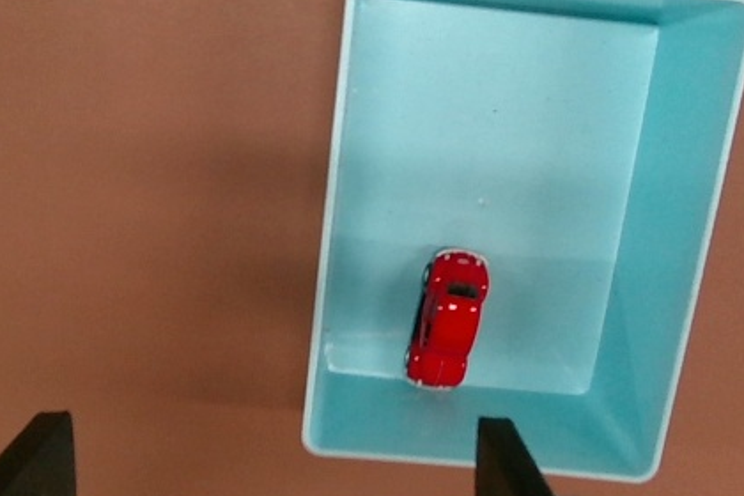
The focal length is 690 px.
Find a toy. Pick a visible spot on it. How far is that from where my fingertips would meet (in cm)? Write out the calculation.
Where the fingertips would meet: pixel (281, 434), depth: about 16.4 cm
Toy: pixel (447, 317), depth: about 49.6 cm
Ahead = object depth - fingertip depth = 49.6 - 16.4 = 33.2 cm
Right of the fingertips: about 9.8 cm
Down from the fingertips: about 3.6 cm
Straight-line distance = sqrt(ahead^2 + right^2 + down^2) = sqrt(33.2^2 + 9.8^2 + 3.6^2) = 34.8 cm
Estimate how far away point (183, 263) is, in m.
0.53
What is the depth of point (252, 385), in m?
0.55
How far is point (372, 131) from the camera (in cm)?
51.1
